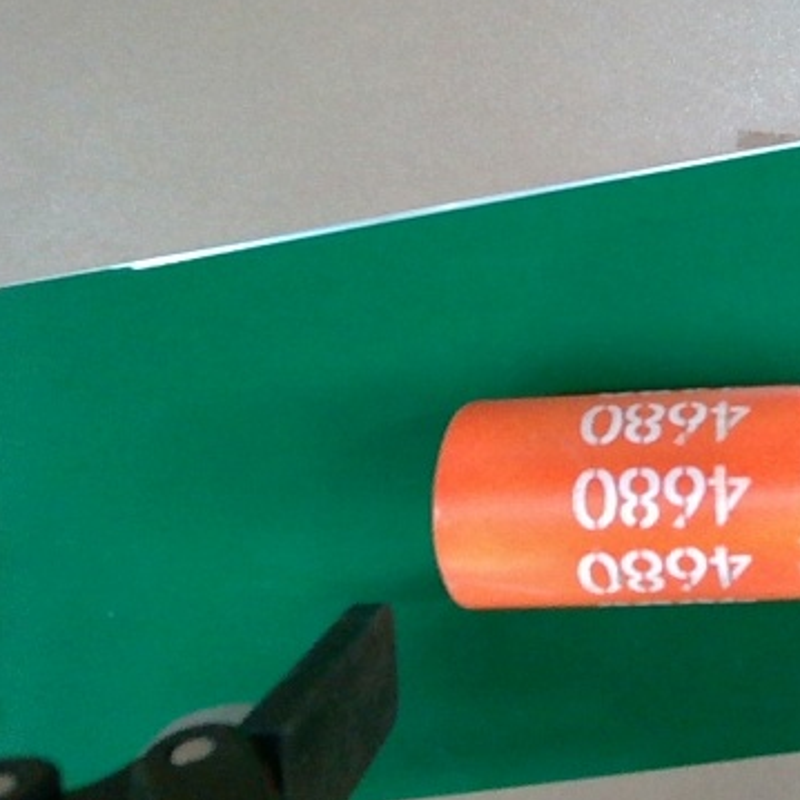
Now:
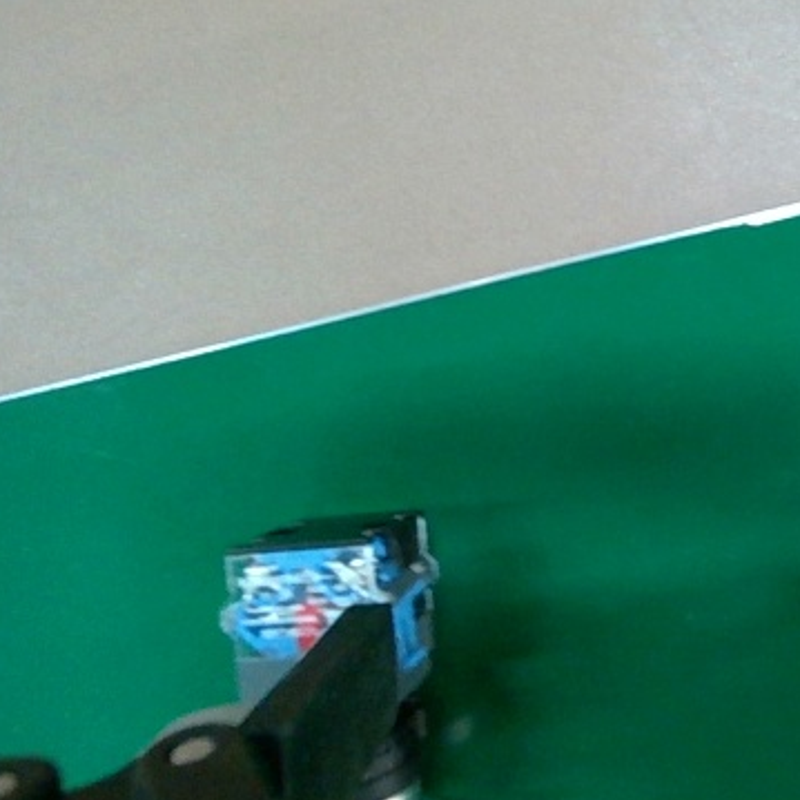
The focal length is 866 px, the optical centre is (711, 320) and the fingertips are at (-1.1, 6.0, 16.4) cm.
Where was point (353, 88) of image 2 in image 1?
[273, 27]
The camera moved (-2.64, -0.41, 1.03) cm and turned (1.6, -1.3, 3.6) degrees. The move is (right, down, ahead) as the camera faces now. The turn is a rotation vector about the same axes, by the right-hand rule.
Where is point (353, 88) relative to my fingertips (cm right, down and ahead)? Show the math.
Match in image 1: (273, 27)
Lens distortion: small
With the camera's turn undone = (273, 27) rotated by (-1.6, 1.3, -3.6) degrees = (285, 84)
Shift in x = 285 − 353 = -68 px
Pixels from centre = 285 − 711 = -426 px
Depth = (focal length × move right − pixels from centre × move ahead) / shift = (866 × (-2.64) − (-426) × 1.03) / (-68) = (-2286.24 − (-438.78)) / (-68) = -1847.46 / (-68) = 27.2 cm
Right of the camera ≈ -11.4 cm
Down from the camera ≈ -7.4 cm
Offset = (right, down, depth) − fingertips = (-11.4, -7.4, 27.2) − (-1.1, 6.0, 16.4) = (-10.3, -13.4, 10.8) cm
Between the fingers? no
